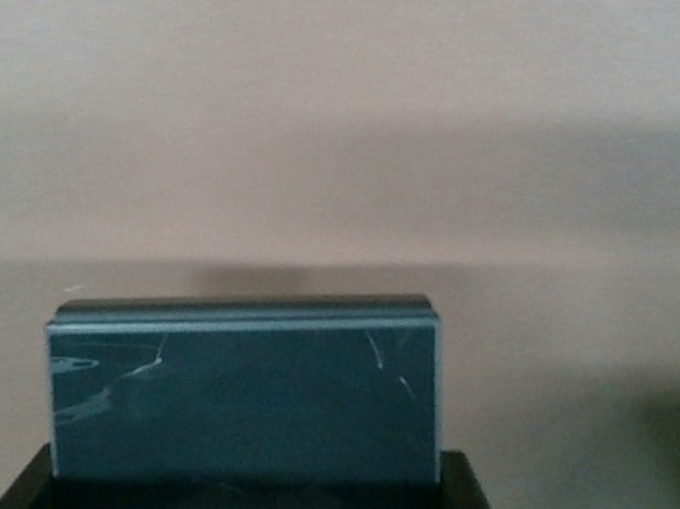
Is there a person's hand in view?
No, there is no hand to be seen.
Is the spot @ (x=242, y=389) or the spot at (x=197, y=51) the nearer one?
The spot @ (x=242, y=389).
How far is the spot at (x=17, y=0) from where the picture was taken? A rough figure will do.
Roughly 0.18 metres.
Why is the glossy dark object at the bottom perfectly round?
It isn't round; its visible face is rectangular with straight edges.
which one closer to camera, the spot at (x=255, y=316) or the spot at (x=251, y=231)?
The spot at (x=255, y=316).
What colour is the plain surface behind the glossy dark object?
Pinkish beige
